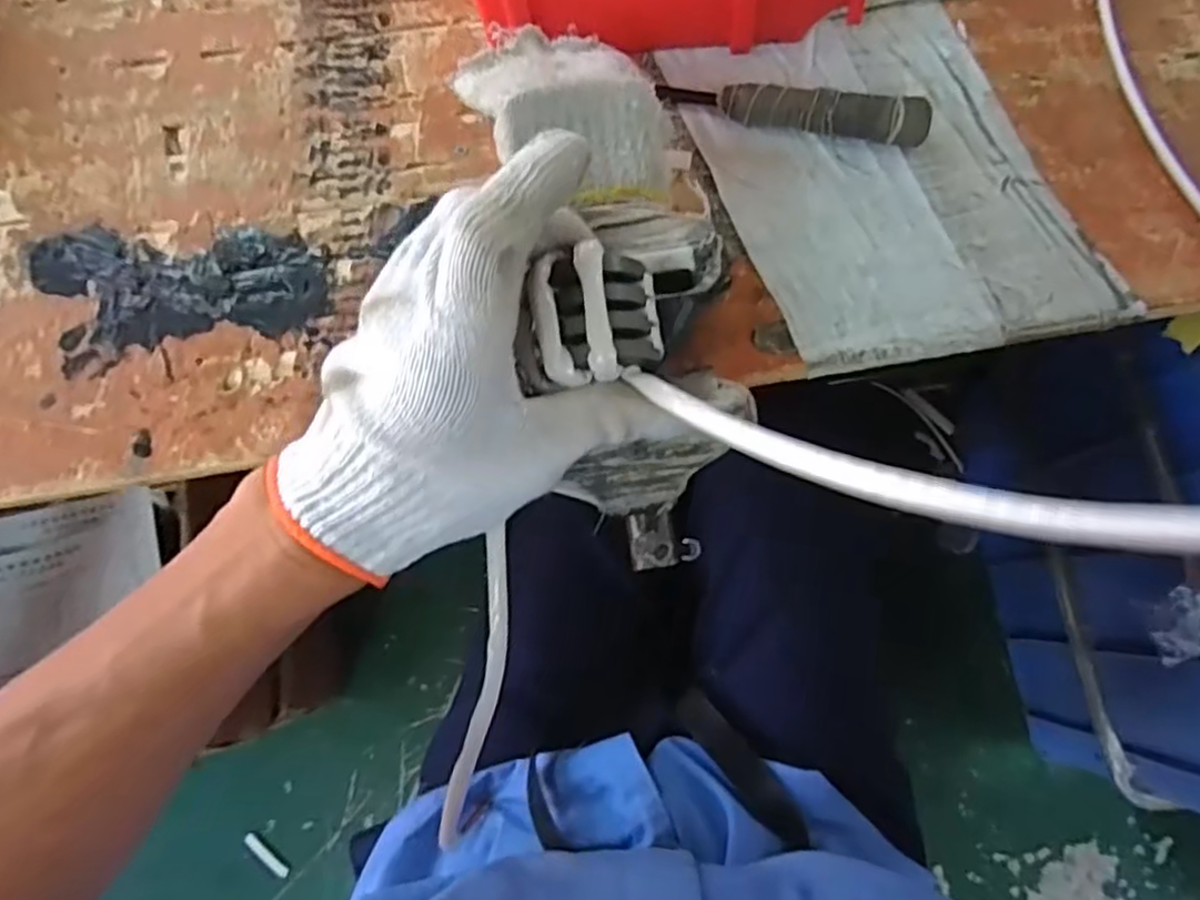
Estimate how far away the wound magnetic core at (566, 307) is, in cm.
28.0
